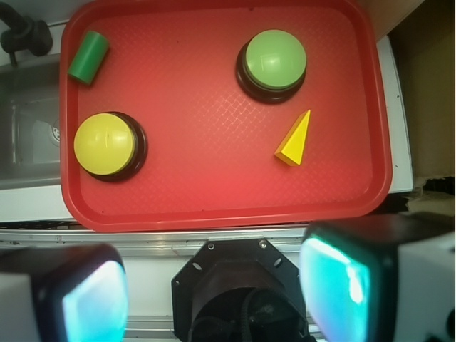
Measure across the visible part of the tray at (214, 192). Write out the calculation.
Actual span ~ 41.1 cm
Edge pixels: (60, 117), (385, 111)
Apparent span = sqrt((385 - 60)**2 + (117 - 111)**2) = 325 px
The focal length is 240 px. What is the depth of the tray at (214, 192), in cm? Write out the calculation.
Distance from the camera = focal length * actual span / apparent span = 240 * 41.1 / 325 = 30.4 cm
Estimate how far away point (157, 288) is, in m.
0.288
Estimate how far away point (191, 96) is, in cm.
29.7
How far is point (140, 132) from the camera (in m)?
0.281
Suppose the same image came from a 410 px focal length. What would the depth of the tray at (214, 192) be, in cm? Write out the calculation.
Distance from the camera = focal length * actual span / apparent span = 410 * 41.1 / 325 = 51.8 cm
